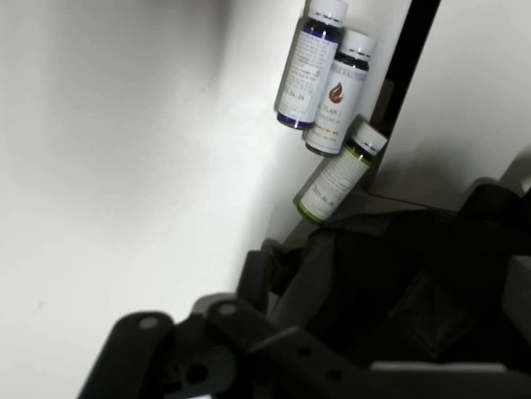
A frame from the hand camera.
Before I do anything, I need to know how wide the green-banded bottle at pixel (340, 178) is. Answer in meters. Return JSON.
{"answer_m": 0.024}
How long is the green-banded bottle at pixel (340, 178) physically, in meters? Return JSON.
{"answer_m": 0.077}
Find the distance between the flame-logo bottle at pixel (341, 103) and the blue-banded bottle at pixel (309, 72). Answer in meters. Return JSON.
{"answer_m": 0.028}
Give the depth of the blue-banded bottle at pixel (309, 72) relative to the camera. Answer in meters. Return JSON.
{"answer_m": 0.268}
